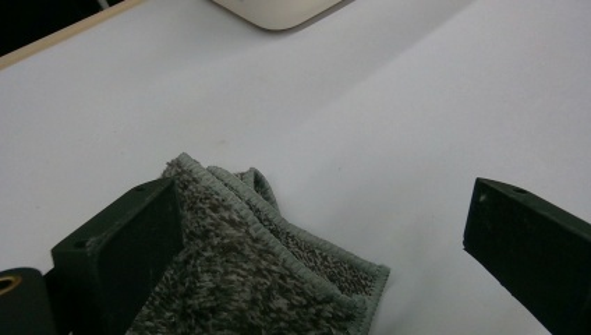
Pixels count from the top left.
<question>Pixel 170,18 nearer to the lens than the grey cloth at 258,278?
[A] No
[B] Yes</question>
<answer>[A]</answer>
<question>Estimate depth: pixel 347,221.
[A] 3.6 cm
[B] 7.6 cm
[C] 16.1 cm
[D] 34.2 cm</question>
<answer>[C]</answer>
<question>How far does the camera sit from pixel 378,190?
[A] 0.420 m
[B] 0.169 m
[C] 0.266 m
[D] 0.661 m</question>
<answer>[B]</answer>
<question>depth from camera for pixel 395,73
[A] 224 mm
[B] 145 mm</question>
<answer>[A]</answer>
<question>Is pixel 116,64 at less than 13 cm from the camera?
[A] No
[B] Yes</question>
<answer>[A]</answer>
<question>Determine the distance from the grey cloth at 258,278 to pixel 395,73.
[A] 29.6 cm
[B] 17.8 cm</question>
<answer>[B]</answer>
